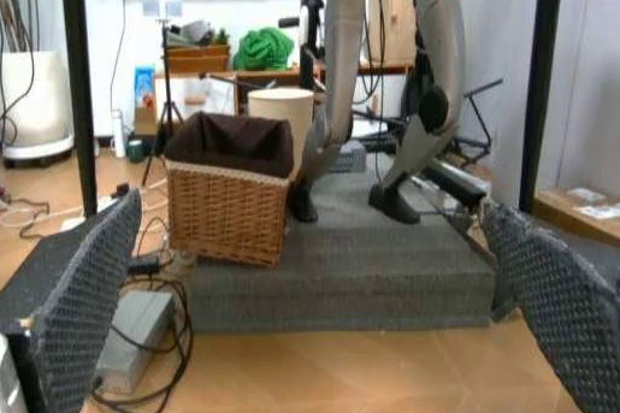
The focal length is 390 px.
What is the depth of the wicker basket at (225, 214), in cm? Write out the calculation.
Physical size ≈ 29.1 cm
Opposite edges: (168, 206), (283, 222)
Size in pixels = sqrt((283 - 168)^2 + (222 - 206)^2) = 116 px
Depth = focal length * physical size / size in pixels = 390 * 29.1 / 116 = 97.8 cm
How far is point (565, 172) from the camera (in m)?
1.229
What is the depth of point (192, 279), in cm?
98.2
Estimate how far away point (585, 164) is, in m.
1.160
